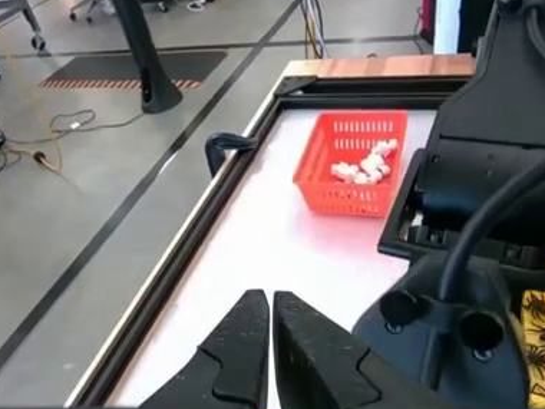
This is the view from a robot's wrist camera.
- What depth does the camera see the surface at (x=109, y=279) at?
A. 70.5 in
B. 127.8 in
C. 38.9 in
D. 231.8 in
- A
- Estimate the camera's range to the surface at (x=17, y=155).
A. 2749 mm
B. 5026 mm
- A
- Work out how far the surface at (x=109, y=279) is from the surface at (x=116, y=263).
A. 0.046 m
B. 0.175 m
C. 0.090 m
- C
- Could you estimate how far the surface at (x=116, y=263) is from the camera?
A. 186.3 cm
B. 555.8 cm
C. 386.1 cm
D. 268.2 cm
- A
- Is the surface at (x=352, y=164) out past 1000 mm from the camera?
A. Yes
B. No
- B
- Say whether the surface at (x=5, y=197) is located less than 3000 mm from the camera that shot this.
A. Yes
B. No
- A
